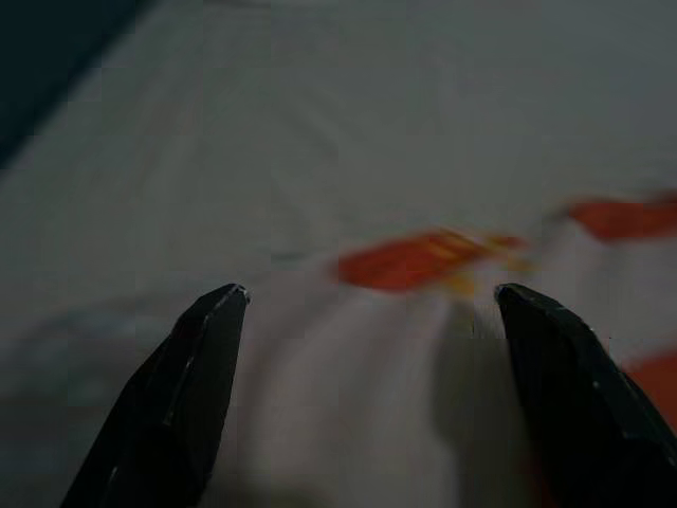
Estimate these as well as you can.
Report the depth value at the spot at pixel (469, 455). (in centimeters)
9.1 cm
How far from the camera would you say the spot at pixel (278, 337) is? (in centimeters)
12.0 cm
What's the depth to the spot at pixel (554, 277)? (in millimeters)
140 mm
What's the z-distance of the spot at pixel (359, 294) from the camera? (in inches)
5.5 in
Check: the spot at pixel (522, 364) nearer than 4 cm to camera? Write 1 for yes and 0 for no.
0
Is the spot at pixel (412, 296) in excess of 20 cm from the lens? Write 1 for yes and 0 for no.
0
